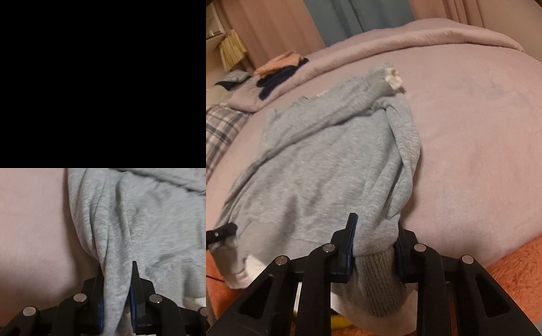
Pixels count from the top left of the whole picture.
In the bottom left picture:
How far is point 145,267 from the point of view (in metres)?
0.167

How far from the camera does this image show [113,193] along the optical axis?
0.573 ft

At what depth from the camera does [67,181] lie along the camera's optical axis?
171 mm

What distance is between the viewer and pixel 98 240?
0.128 meters

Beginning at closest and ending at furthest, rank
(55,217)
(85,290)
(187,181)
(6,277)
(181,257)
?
1. (85,290)
2. (6,277)
3. (55,217)
4. (181,257)
5. (187,181)

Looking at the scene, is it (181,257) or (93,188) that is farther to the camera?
(181,257)

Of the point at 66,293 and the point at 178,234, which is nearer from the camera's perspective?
the point at 66,293

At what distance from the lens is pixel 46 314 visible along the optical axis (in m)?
0.078

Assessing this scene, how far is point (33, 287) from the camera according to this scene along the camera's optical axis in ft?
0.415

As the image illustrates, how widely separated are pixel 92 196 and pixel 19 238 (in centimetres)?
7.9

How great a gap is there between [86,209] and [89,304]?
0.294 ft

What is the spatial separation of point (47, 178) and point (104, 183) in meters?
0.065

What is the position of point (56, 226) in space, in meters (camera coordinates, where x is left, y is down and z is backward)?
(0.043, -0.023, -0.150)

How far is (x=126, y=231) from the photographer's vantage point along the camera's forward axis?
13.7 cm

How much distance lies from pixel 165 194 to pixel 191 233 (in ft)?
0.218

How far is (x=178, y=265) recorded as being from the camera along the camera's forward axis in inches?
6.98

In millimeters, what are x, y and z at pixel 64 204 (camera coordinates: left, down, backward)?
(40, -46, -160)
